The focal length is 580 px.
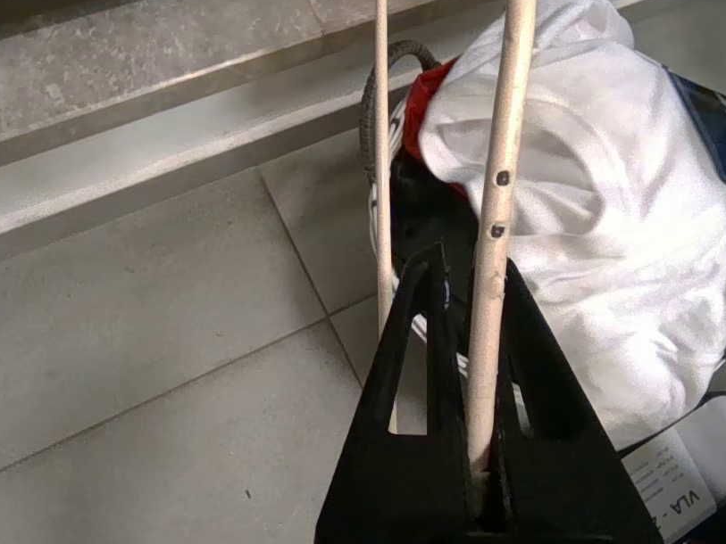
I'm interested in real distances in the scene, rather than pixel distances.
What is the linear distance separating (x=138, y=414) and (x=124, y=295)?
159 mm

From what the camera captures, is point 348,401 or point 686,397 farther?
point 348,401

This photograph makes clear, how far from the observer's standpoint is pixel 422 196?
544 millimetres

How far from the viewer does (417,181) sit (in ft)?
1.784

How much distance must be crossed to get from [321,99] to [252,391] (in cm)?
40.4

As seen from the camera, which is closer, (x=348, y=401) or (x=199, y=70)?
(x=199, y=70)

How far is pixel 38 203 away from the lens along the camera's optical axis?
73.0 cm

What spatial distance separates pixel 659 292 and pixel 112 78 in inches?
21.04

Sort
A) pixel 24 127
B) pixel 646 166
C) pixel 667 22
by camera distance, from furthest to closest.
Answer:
pixel 667 22 → pixel 24 127 → pixel 646 166

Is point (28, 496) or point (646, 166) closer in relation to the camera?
point (646, 166)

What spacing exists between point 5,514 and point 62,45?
0.562 metres

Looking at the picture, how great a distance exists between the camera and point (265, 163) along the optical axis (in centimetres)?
86.4

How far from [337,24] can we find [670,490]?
1.942 feet

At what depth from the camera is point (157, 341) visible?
0.795m

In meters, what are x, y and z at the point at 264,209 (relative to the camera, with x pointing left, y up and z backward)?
(0.140, 0.090, -0.848)

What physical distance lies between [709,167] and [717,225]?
49 mm

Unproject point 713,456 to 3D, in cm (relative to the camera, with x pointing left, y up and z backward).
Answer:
(-37.1, -19.6, -58.2)

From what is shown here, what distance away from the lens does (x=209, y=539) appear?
757 millimetres

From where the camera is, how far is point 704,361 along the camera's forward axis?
19.00 inches

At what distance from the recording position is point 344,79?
745 mm

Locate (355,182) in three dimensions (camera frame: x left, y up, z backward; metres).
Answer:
(0.010, 0.134, -0.875)

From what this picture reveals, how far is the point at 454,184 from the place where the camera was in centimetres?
52.5

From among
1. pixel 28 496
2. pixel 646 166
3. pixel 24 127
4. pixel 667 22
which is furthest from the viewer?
pixel 667 22
